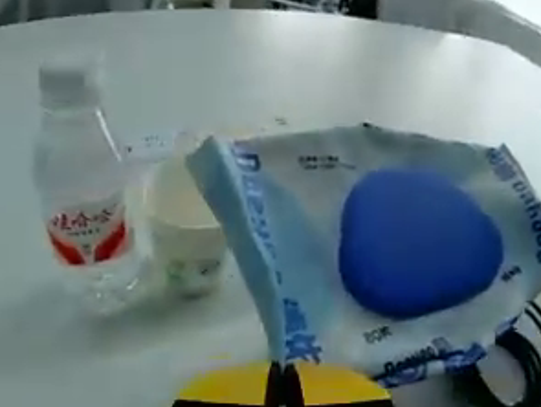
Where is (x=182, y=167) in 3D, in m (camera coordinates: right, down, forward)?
(-0.062, -0.024, 0.267)

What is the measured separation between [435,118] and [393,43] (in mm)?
334

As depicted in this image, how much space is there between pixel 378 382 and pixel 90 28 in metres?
0.79

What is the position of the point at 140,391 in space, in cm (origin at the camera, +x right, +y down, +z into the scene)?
(-8.6, 12.2, 22.2)

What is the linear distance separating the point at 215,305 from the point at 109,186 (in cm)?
12.8

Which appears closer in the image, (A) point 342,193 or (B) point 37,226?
(A) point 342,193

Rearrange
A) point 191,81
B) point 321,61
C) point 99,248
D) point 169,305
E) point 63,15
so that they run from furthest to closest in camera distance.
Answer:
point 63,15 → point 321,61 → point 191,81 → point 169,305 → point 99,248

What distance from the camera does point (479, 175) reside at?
0.20 m

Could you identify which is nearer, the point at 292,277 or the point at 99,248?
the point at 292,277

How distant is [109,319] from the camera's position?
0.839 feet

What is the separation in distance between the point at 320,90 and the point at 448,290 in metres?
0.43

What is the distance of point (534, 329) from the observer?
27.8cm

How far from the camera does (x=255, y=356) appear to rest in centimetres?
25.2

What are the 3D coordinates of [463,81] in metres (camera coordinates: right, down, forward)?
(0.382, -0.240, 0.679)

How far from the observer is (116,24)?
26.72 inches

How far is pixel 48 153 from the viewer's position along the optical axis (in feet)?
0.56

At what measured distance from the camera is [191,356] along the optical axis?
0.805 feet

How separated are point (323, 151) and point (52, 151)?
13.2 centimetres

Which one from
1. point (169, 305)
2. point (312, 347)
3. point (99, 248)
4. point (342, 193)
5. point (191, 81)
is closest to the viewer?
point (312, 347)

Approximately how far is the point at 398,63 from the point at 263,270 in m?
0.68

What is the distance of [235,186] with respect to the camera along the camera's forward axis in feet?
0.46

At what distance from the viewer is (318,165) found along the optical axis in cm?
16.2

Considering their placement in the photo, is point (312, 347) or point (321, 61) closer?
point (312, 347)
